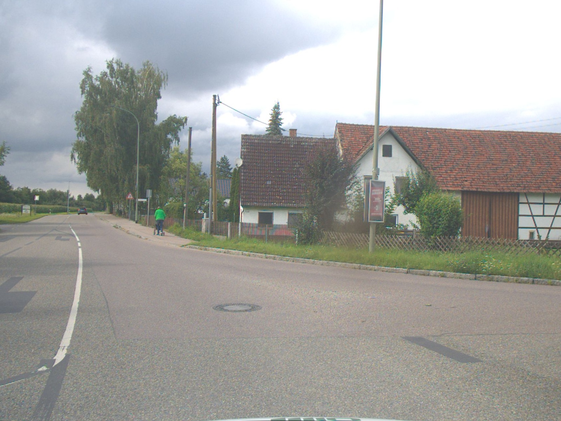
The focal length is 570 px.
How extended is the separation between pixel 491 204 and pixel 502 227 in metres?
1.99

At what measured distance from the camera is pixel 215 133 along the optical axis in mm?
34949

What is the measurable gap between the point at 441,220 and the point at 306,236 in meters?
7.07

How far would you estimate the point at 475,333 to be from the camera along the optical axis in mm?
7248

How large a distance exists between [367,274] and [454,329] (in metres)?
6.37

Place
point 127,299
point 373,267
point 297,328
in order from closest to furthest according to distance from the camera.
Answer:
point 297,328
point 127,299
point 373,267

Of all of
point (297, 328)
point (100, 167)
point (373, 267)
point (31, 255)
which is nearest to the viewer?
point (297, 328)

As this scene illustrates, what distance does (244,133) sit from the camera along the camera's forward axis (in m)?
43.3

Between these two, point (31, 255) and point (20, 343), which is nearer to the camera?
point (20, 343)

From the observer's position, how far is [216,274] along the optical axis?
44.5 ft

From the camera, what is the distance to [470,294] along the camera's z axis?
34.7 ft

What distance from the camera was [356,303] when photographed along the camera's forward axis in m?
9.34

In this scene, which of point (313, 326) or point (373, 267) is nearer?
point (313, 326)

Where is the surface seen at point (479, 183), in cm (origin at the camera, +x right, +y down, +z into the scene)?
(1428, -184, 4056)

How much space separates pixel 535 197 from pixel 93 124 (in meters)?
49.4

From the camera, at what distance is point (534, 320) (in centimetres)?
804

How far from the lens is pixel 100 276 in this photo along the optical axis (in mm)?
13104

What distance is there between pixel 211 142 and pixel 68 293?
969 inches

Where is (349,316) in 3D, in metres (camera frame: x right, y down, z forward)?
(1.01, 1.49, 8.31)

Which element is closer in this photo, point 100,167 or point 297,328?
point 297,328

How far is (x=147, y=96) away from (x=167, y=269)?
5996 centimetres

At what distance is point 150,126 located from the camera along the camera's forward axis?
68047 millimetres

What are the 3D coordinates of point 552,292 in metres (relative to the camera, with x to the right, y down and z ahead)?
(5.38, 1.55, 11.15)
